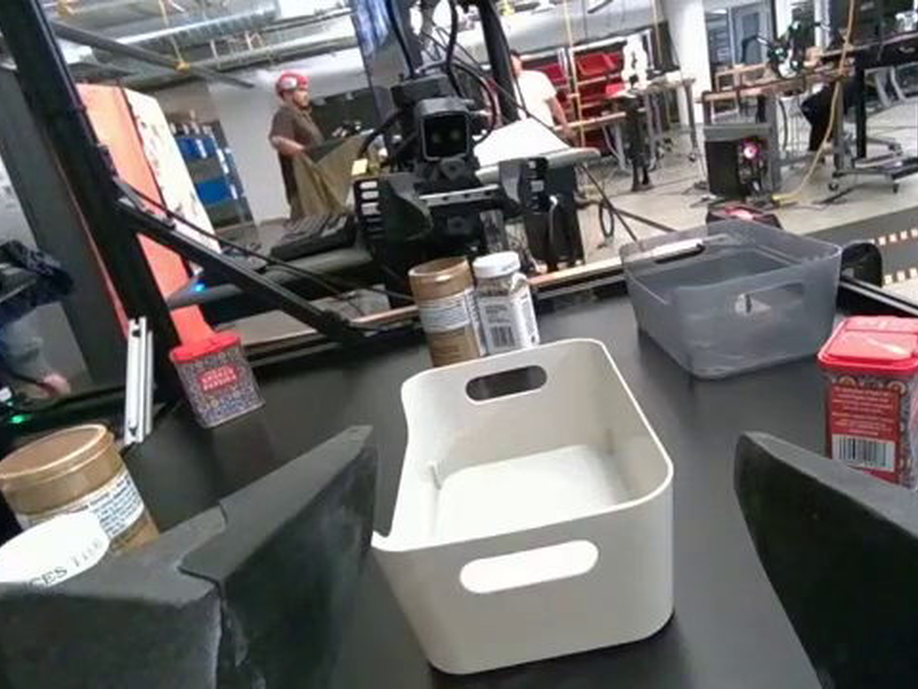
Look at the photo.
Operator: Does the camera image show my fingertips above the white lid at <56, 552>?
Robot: Yes.
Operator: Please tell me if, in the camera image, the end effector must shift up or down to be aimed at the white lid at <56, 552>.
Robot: Down.
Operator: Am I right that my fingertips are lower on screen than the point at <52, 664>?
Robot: No.
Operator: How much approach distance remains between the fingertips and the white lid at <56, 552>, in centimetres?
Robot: 11.6 cm.
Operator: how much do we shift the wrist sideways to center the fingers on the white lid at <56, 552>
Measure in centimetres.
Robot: 19.8 cm to the left.
